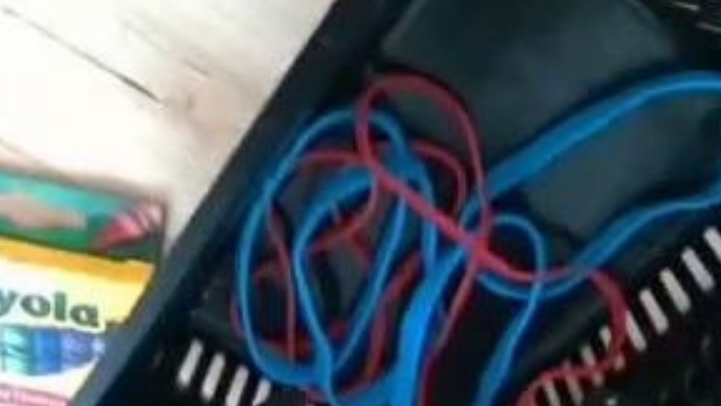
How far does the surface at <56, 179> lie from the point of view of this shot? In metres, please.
0.201
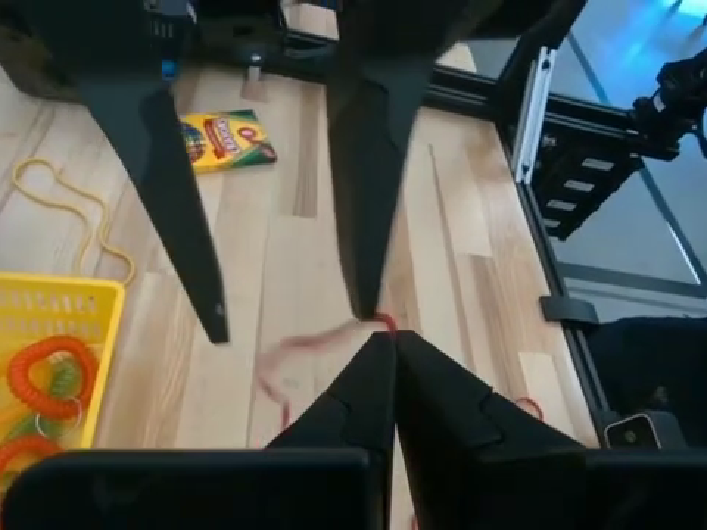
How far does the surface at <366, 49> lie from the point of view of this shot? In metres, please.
0.097
